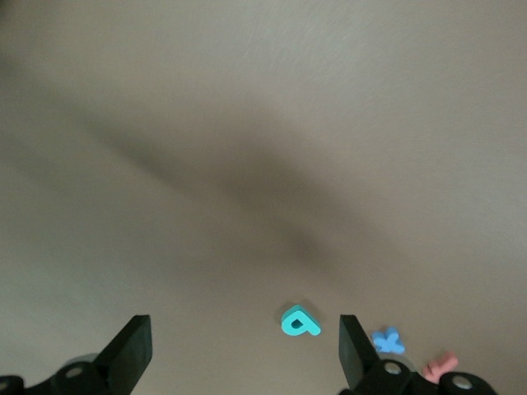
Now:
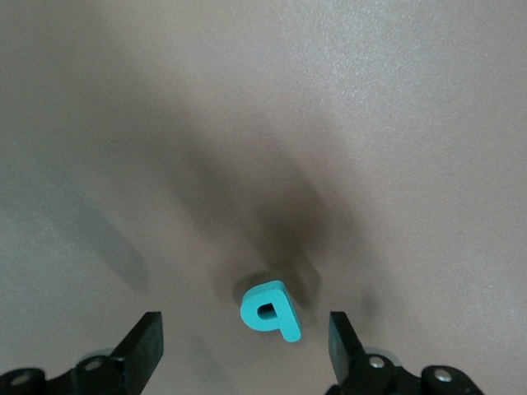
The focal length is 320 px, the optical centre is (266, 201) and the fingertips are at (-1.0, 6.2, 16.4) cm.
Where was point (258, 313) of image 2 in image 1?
[292, 326]
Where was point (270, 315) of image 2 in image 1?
[299, 325]
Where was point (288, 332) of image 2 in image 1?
[313, 330]
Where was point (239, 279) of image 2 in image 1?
[275, 311]
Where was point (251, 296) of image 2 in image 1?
[285, 318]
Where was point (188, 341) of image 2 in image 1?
[248, 348]
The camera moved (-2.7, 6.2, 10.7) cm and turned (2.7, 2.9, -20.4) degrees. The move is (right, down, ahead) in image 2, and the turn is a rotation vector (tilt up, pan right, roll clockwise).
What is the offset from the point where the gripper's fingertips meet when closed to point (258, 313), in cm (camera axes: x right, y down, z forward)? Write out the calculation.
In image 1: (292, 326)
Lens distortion: small
With the camera's turn undone = (292, 326) rotated by (-2.7, -2.9, 20.4) degrees = (228, 342)
Shift in x = 228 - 258 = -30 px
Pixels from centre = 228 - 266 = -38 px
Depth = (focal length × move right - pixels from centre × move ahead) / shift = (320 × (-2.7) - (-38) × 10.7) / (-30) = (-864 - (-406.6)) / (-30) = -457.4 / (-30) = 15.2 cm
Right of the camera = (x - centre x) × depth / focal length = (258 - 266) × 15.2 / 320 = -0.4 cm
Down from the camera = (y - centre y) × depth / focal length = (313 - 201) × 15.2 / 320 = 5.3 cm
Offset = (right, down, depth) - fingertips = (-0.4, 5.3, 15.2) - (-1.0, 6.2, 16.4) = (0.6, -0.9, -1.2) cm
Between the fingers? yes
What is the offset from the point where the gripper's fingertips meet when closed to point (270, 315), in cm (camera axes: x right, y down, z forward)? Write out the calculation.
In image 1: (299, 325)
Lens distortion: small
With the camera's turn undone = (299, 325) rotated by (-2.7, -2.9, 20.4) degrees = (235, 343)
Shift in x = 235 - 270 = -35 px
Pixels from centre = 235 - 266 = -31 px
Depth = (focal length × move right - pixels from centre × move ahead) / shift = (320 × (-2.7) - (-31) × 10.7) / (-35) = (-864 - (-331.7)) / (-35) = -532.3 / (-35) = 15.2 cm
Right of the camera = (x - centre x) × depth / focal length = (270 - 266) × 15.2 / 320 = 0.2 cm
Down from the camera = (y - centre y) × depth / focal length = (315 - 201) × 15.2 / 320 = 5.4 cm
Offset = (right, down, depth) - fingertips = (0.2, 5.4, 15.2) - (-1.0, 6.2, 16.4) = (1.2, -0.8, -1.2) cm
Between the fingers? yes
